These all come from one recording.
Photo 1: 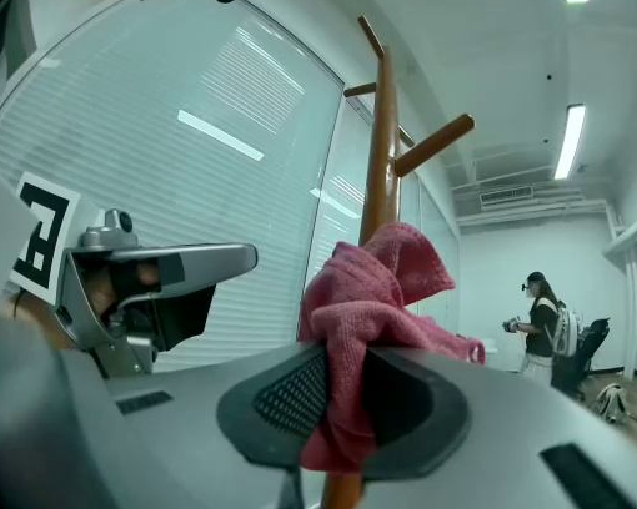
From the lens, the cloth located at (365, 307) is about 3.5 inches away.
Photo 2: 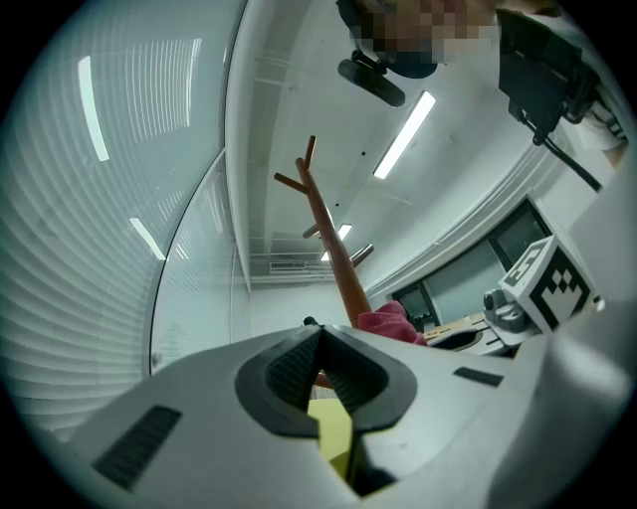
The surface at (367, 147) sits 69.3 inches from the camera.
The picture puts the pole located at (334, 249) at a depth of 9.3 inches.
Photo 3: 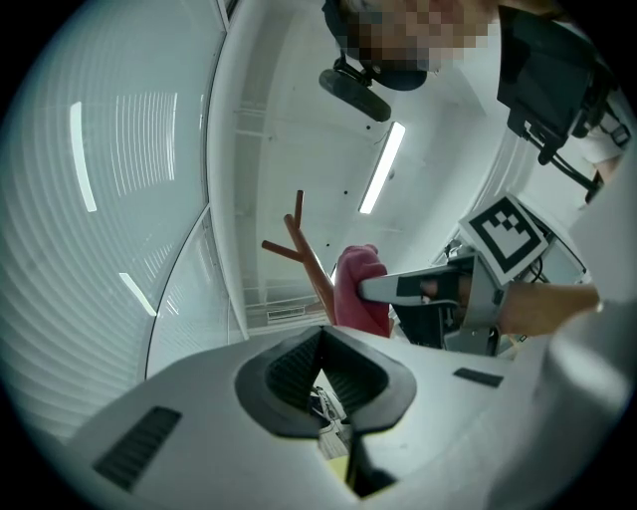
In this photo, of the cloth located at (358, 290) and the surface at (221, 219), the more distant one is the surface at (221, 219).
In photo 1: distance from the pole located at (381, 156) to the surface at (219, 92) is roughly 25.4 inches
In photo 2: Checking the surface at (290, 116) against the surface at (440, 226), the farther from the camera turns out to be the surface at (440, 226).
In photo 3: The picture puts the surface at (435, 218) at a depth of 86.1 inches.
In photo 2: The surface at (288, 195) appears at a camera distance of 86.8 inches.
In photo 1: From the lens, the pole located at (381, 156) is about 6.2 inches away.
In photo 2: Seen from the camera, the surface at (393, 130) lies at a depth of 61.6 inches.
